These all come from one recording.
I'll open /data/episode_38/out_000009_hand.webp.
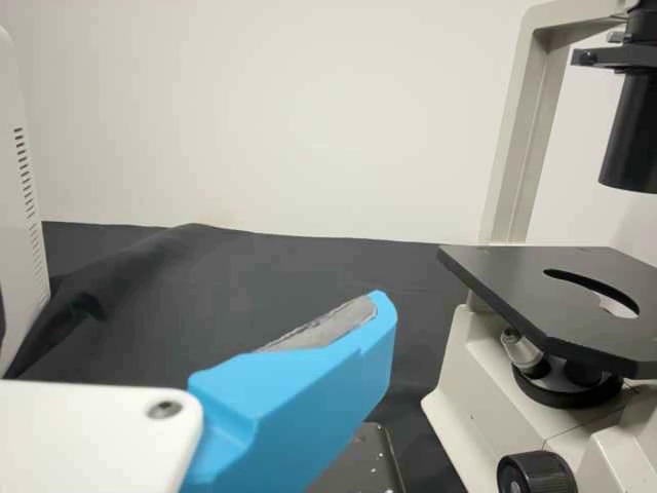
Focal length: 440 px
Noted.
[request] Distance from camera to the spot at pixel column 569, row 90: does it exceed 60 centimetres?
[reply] Yes.
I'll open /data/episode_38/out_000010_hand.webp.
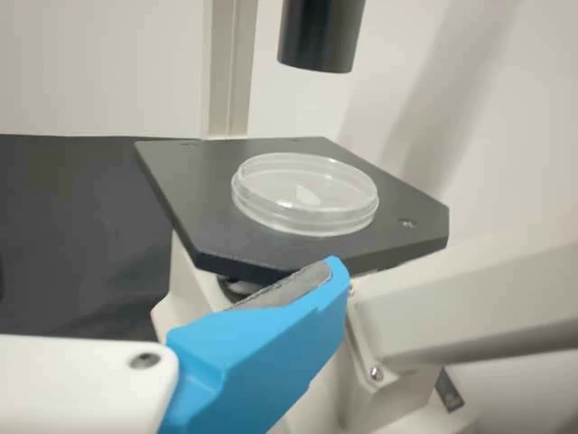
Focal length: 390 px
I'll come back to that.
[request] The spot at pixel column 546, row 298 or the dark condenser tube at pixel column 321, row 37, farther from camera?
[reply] The dark condenser tube at pixel column 321, row 37 is the farther one.
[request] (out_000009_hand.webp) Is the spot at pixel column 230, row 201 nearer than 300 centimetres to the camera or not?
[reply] Yes.
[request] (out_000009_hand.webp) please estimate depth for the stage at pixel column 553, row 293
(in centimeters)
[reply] I'd estimate 32.9 centimetres.
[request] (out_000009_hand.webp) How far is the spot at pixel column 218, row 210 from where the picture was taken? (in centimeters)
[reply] I'd say 113.4 centimetres.
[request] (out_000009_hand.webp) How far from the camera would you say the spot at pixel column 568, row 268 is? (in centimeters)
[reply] It's about 38.3 centimetres away.
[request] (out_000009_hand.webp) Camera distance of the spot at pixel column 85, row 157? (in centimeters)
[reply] I'd estimate 110.0 centimetres.
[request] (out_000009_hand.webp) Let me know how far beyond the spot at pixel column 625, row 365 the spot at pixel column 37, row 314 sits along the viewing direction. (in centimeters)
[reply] Estimated 31.7 centimetres.
